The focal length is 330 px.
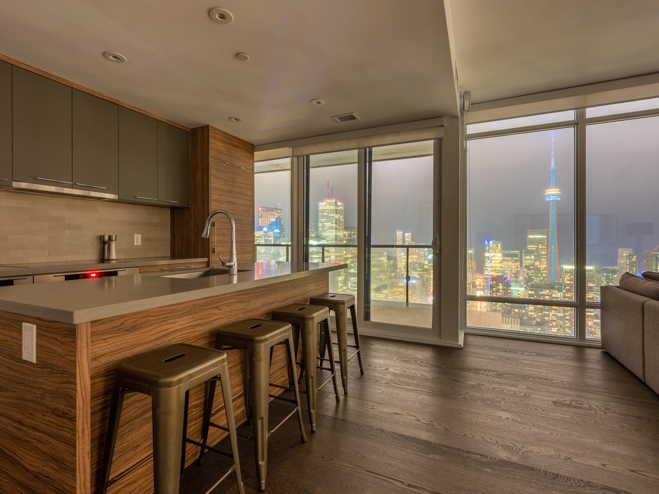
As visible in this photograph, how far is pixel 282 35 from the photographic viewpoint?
2.12 meters

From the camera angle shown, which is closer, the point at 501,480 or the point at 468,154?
the point at 501,480

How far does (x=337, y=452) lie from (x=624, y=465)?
1.43 m

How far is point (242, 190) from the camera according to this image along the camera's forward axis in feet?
14.5

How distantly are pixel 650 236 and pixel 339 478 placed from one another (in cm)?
401

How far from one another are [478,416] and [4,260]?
380 centimetres

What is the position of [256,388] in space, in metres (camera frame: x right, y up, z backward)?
(-0.33, -0.63, -1.45)

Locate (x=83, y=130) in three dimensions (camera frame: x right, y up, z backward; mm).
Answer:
(-2204, 1044, -2904)

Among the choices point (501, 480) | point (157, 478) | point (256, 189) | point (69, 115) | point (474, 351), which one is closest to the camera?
point (157, 478)

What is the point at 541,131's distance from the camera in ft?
12.4

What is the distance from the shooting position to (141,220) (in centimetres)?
383

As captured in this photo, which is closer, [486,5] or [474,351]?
[486,5]

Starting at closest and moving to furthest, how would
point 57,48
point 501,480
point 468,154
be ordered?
1. point 501,480
2. point 57,48
3. point 468,154

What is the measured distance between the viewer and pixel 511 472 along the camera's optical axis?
5.20ft

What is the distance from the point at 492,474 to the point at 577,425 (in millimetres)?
839

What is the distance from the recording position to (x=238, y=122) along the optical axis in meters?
3.75

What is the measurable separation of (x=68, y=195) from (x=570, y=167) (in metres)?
5.23

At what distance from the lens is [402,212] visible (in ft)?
13.1

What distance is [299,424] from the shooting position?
1865 millimetres

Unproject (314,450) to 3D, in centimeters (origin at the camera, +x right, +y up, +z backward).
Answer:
(-8, -109, -174)

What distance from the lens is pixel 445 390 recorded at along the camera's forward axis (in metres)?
2.47

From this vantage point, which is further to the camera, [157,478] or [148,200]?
[148,200]

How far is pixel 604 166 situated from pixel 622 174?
188mm
